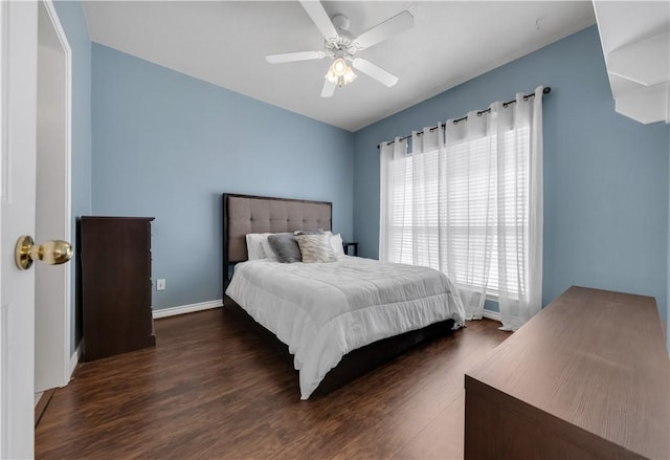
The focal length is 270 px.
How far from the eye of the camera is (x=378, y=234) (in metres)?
4.13

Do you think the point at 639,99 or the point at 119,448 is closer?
the point at 119,448

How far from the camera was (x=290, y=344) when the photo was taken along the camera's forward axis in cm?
175

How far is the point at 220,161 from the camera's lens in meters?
3.20

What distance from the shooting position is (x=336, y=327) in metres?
1.59

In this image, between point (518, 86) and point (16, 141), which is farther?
point (518, 86)

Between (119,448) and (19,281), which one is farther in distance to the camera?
(119,448)

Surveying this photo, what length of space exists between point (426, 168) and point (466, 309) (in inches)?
67.5

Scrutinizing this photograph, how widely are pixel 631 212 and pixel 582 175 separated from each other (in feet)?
1.40

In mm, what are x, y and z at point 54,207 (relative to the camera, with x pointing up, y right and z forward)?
(129, -1637, 1573)

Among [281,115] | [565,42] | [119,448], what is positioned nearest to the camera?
[119,448]

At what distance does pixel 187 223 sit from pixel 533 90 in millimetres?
3754

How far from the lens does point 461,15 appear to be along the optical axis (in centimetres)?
209

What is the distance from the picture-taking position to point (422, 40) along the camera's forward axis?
2.36 meters

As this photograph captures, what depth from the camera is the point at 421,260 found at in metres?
3.44

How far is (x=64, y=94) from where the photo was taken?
1607 millimetres

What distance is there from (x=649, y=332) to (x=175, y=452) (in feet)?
7.23

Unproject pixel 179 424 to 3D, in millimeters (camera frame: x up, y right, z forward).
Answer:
(-959, -766, 1325)

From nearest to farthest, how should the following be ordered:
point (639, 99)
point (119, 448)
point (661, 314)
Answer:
point (119, 448) < point (639, 99) < point (661, 314)

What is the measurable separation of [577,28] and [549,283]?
2.17 metres

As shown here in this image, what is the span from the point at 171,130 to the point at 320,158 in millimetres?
1999

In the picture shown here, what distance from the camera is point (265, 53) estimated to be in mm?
2576

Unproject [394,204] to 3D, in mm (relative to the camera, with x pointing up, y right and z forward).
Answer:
(355, 837, 3807)
